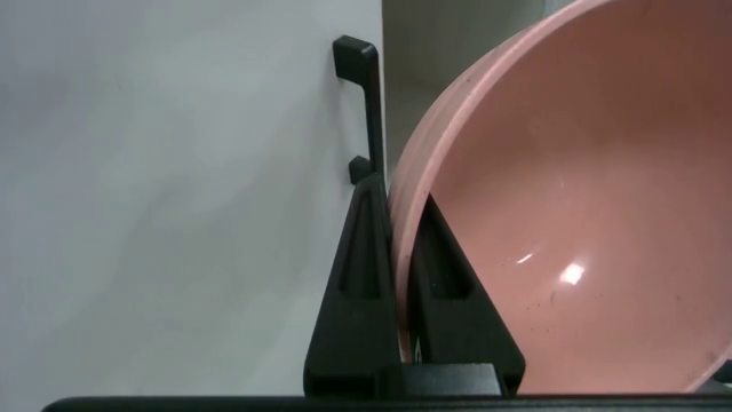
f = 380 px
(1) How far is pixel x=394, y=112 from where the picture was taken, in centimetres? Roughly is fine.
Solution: 64 centimeters
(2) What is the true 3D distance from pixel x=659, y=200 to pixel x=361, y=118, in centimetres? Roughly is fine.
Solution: 17 centimeters
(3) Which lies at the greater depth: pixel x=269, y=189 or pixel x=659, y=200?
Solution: pixel x=269, y=189
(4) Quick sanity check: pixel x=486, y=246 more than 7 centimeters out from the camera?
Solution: yep
